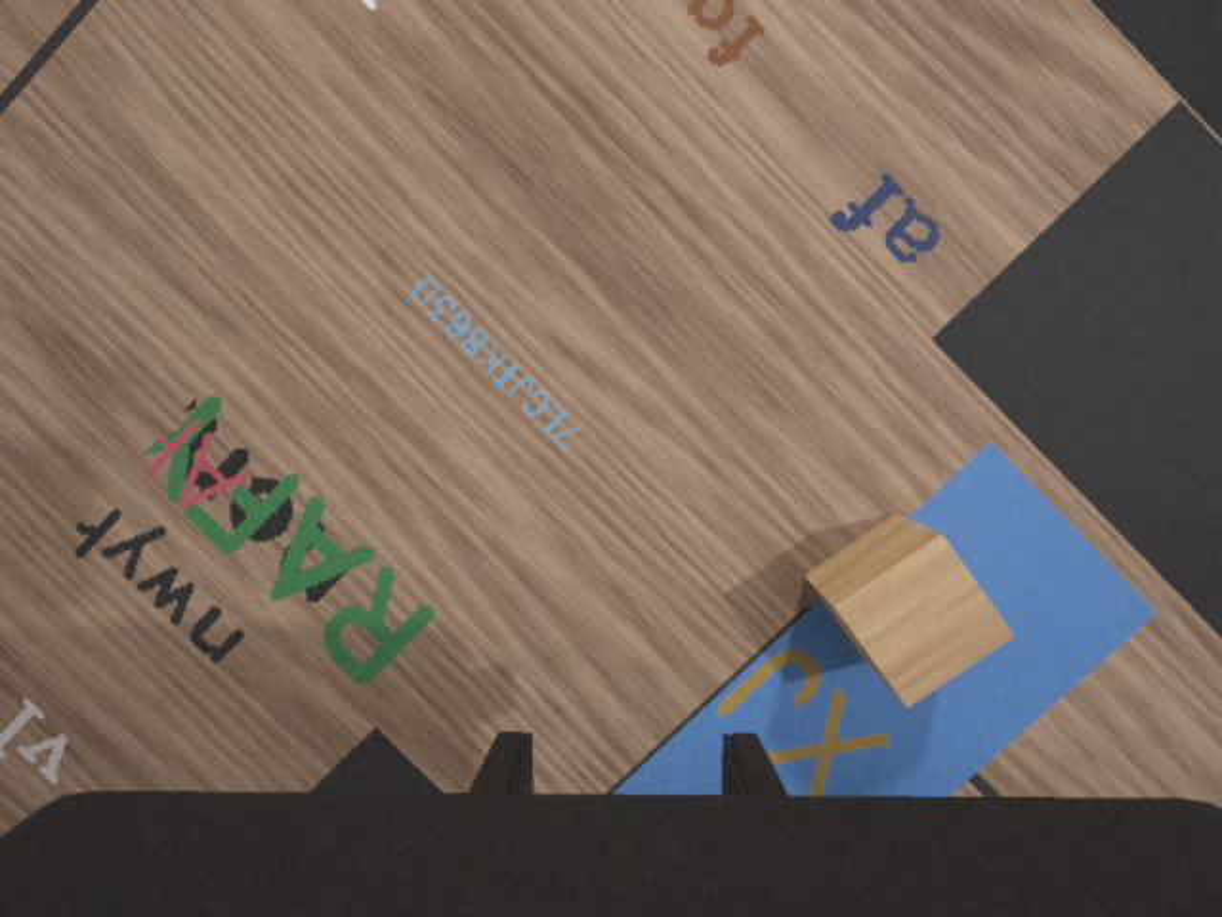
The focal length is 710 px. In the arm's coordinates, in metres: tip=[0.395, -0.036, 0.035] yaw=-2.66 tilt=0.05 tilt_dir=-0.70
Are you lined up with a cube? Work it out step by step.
Cube: pixel (909, 606)
Going straight down, the gripper lands at: (631, 636)
Offset right in the image ≈ 0.061 m
Offset up in the image ≈ 0.017 m
Image right, in the arm's axes = (cos(yaw), sin(yaw)) = (cos(-2.66), sin(-2.66)) = (-0.886, -0.463)
Image up, in the arm's axes = (-sin(yaw), cos(yaw)) = (0.463, -0.886)
Move = offset right × image right + offset up × image up = 0.061 × (-0.886, -0.463) + 0.017 × (0.463, -0.886) = (-0.046, -0.043) m
Goal = tip + move = (0.395, -0.036) + (-0.046, -0.043) = (0.349, -0.079) m
Distance to move = √((-0.046)² + (-0.043)²) = 0.063 m
Lined up (within 0.02 m)? 0.063 ≥ 0.02, so no
